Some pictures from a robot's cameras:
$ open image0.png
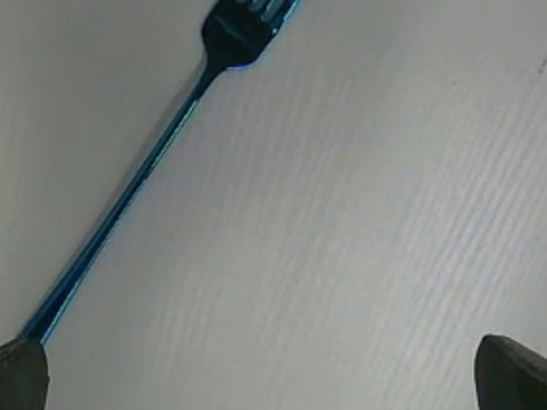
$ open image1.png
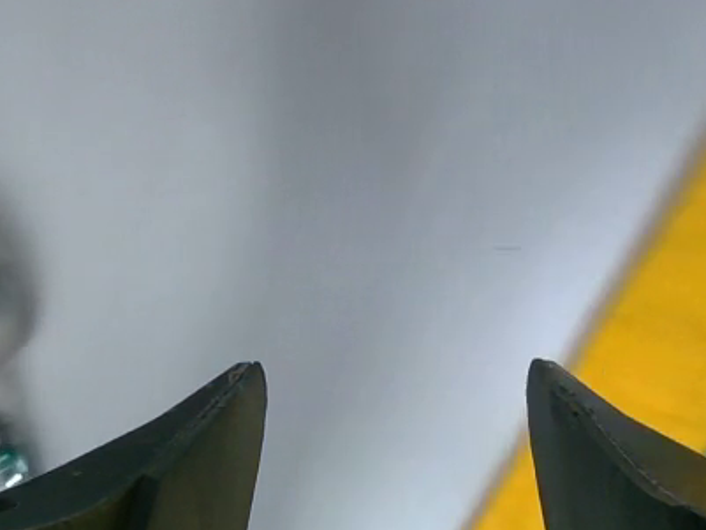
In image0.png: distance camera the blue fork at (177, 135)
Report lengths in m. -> Relative to the camera, the blue fork at (177, 135) sits at a depth of 0.281 meters.
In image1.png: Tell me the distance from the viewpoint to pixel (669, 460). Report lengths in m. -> Pixel (669, 460) is at a depth of 0.086 meters.
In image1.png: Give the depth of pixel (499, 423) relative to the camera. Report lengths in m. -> Seen from the camera, pixel (499, 423) lies at a depth of 0.239 meters.
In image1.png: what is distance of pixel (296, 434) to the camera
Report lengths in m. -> From the look of it, pixel (296, 434) is 0.251 meters from the camera.
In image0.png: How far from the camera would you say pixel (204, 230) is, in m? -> Looking through the camera, pixel (204, 230) is about 0.291 meters away.
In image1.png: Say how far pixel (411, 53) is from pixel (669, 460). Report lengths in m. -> From pixel (411, 53) to pixel (669, 460) it is 0.140 meters.
